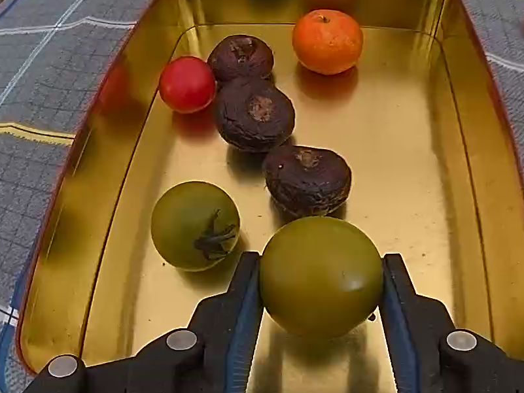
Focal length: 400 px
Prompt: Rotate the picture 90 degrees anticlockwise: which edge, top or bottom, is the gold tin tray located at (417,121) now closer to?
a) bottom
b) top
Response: b)

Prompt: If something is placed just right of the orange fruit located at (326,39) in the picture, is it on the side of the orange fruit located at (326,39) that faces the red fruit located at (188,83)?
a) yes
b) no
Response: b)

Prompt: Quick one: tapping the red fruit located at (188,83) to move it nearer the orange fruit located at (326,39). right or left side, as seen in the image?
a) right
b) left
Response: b)

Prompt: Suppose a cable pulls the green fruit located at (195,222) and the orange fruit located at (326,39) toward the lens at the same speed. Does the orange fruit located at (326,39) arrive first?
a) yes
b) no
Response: b)

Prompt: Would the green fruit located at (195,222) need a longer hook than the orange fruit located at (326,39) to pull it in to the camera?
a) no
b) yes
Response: a)

